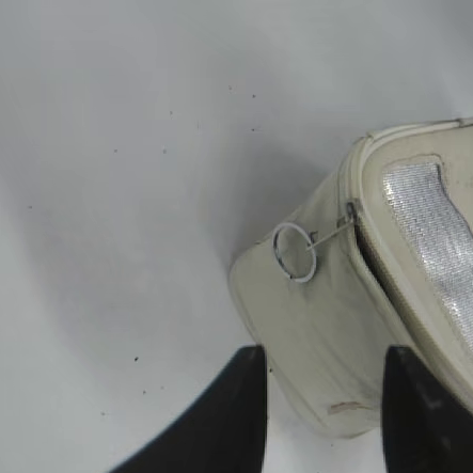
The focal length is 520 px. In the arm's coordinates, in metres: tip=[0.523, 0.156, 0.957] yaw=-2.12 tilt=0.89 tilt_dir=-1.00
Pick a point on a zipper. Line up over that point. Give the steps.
Zipper: pixel (365, 237)
Going straight down, the gripper lands at: (145, 432)
Offset right in the image ≈ 0.054 m
Offset up in the image ≈ 0.073 m
Image right, in the arm's axes = (cos(yaw), sin(yaw)) = (cos(-2.12), sin(-2.12)) = (-0.522, -0.853)
Image up, in the arm's axes = (-sin(yaw), cos(yaw)) = (0.853, -0.522)
Move = offset right * image right + offset up * image up = 0.054 * (-0.522, -0.853) + 0.073 * (0.853, -0.522) = (0.034, -0.084) m
Target = tip + move = (0.523, 0.156) + (0.034, -0.084) = (0.557, 0.072) m
Length of the move = sqrt(0.034^2 + (-0.084)^2) = 0.091 m
Lined up before moving (within 0.02 m)? 0.091 >= 0.02, so no
